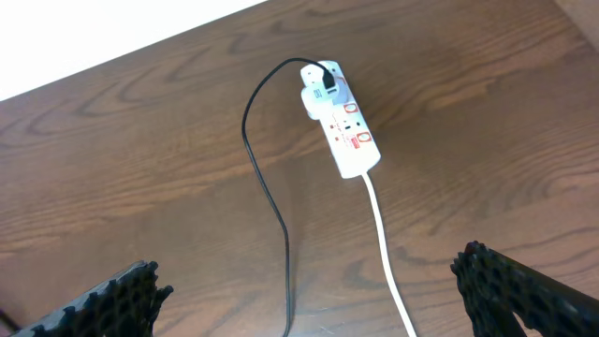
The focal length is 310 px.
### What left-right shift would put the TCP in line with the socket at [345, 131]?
Right: 7.3 cm

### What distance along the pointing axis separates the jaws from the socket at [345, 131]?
38.0 cm

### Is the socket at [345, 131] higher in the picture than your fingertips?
Yes

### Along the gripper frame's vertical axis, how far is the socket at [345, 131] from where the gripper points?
Down: 7.4 cm

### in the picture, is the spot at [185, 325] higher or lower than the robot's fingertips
Lower

